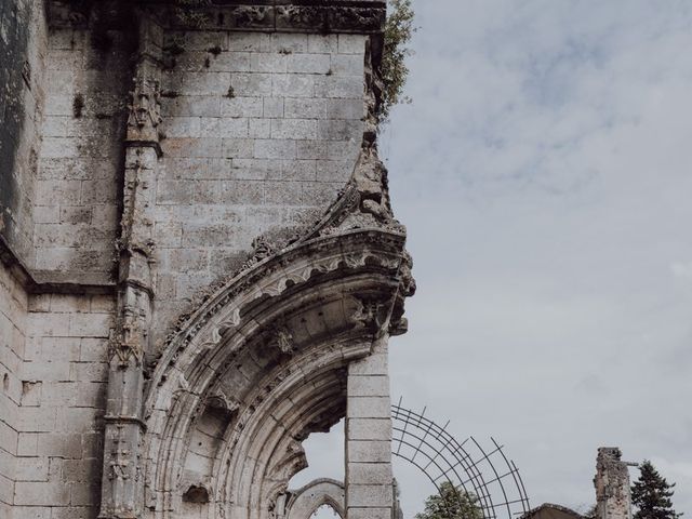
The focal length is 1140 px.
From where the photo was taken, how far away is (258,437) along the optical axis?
39.9 ft

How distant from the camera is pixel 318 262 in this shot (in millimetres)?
11672

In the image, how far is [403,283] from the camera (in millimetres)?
12094

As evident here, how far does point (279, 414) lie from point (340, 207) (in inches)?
91.1

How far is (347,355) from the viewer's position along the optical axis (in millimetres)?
12062

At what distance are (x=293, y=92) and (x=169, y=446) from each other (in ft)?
13.5

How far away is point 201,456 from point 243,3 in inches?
197

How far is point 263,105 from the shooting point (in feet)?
41.3

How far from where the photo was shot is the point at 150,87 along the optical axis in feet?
40.1

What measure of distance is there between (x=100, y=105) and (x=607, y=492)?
11.1 meters

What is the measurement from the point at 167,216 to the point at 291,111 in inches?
71.3

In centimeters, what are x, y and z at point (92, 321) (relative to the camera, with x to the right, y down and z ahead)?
(-254, 62, 1147)

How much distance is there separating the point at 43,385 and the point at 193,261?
1.95m

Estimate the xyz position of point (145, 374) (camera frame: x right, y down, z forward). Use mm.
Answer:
(-1968, 1130, 11227)

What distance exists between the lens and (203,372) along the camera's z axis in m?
11.6

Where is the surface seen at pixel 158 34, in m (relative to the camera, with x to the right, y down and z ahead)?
(-2.06, -2.48, 12.59)

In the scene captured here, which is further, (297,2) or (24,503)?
(297,2)

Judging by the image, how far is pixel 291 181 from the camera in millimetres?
12266

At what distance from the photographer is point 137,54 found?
1238 cm
